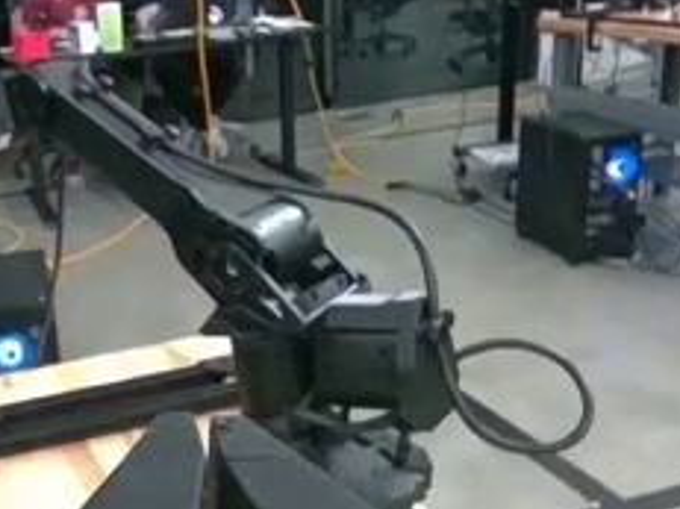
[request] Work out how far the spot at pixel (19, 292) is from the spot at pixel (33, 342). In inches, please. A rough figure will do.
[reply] 7 in
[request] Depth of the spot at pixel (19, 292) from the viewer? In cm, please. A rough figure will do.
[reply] 238 cm
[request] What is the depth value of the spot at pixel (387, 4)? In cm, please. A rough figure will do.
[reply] 531 cm
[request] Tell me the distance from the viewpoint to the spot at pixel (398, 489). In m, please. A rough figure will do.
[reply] 0.57 m
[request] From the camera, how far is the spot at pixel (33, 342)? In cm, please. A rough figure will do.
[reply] 229 cm
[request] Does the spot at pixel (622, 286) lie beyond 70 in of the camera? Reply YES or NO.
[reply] YES
